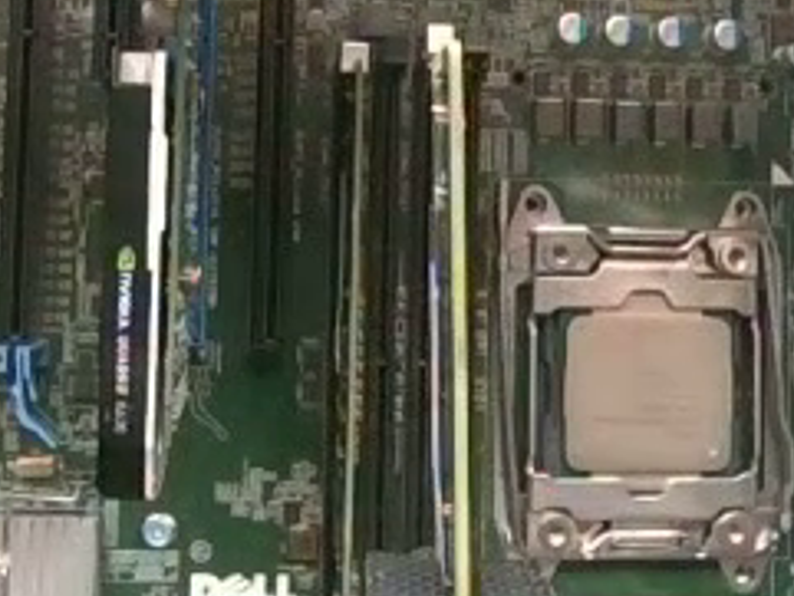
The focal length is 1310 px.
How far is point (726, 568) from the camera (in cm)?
33.2
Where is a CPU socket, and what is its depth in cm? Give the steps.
Location: (644, 393)
Edges: (639, 560), (652, 228)
Apparent span = sqrt((652 - 639)^2 + (560 - 228)^2) = 332 px
Actual span: about 8.3 cm
Depth = focal length * actual span / apparent span = 1310 * 8.3 / 332 = 32.8 cm
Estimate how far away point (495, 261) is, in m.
0.33
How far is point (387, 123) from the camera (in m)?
0.33
